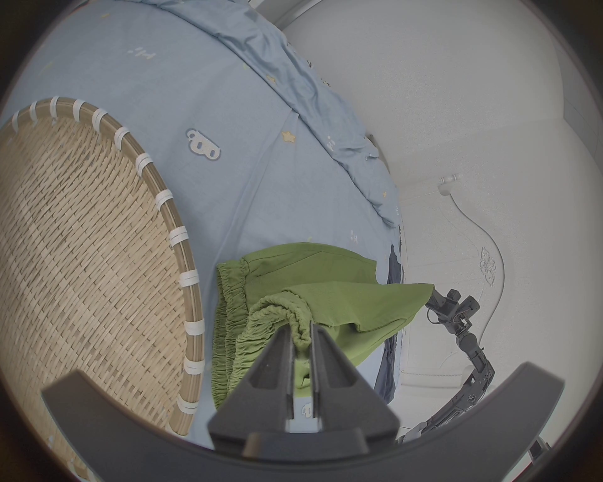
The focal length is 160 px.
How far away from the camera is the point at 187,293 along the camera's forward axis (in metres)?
0.081

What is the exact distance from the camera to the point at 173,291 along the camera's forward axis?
0.100 meters

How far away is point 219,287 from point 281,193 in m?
0.173

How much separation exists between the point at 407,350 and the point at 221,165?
1187mm

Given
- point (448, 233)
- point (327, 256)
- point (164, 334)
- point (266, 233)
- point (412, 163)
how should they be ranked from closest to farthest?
point (164, 334) < point (266, 233) < point (327, 256) < point (448, 233) < point (412, 163)

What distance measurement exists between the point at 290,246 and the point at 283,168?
0.146m

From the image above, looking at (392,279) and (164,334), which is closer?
(164,334)

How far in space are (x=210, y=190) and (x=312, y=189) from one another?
21.1 centimetres

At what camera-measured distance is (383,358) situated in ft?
1.648

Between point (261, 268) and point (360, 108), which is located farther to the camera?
point (360, 108)

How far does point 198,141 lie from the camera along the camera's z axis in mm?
165

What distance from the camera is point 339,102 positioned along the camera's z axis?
0.490m

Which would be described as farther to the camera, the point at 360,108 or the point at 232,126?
the point at 360,108

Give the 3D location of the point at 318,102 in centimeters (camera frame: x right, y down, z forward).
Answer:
(4.9, -38.4, 36.5)

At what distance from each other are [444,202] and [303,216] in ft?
3.996

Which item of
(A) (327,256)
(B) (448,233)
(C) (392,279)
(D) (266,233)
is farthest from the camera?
(B) (448,233)

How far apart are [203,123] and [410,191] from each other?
1.424m

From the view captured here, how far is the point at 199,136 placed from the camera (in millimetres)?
166

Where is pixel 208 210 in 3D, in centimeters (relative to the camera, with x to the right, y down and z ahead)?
(-10.4, -3.5, 16.6)

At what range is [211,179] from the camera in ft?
0.572

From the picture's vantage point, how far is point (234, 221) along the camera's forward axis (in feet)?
0.620

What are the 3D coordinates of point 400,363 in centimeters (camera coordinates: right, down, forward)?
(59.1, 72.6, 73.3)

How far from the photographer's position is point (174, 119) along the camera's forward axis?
0.140 metres
